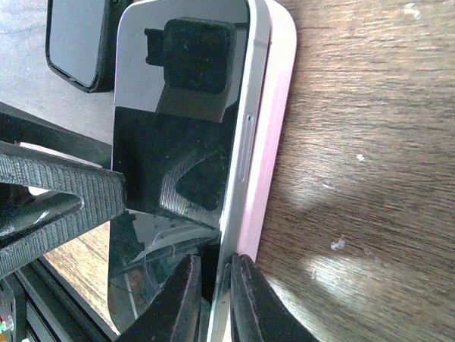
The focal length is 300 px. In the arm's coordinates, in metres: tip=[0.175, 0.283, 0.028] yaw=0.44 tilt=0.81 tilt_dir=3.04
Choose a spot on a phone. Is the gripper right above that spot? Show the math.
Phone: at (85, 12)
Spot straight below the gripper: (216, 272)
Offset right in the picture ≈ -0.089 m
Offset up in the picture ≈ 0.108 m
Picture right, in the arm's axes = (cos(yaw), sin(yaw)) = (cos(0.44), sin(0.44)) = (0.905, 0.426)
Picture up, in the arm's axes = (-sin(yaw), cos(yaw)) = (-0.426, 0.905)
Move = offset right · picture right + offset up · picture up = -0.089 · (0.905, 0.426) + 0.108 · (-0.426, 0.905) = (-0.127, 0.060) m
Goal = tip + move = (0.175, 0.283) + (-0.127, 0.060) = (0.048, 0.343) m
Distance to move = √((-0.127)² + 0.060²) = 0.140 m
Lined up (within 0.02 m)? 0.140 ≥ 0.02, so no
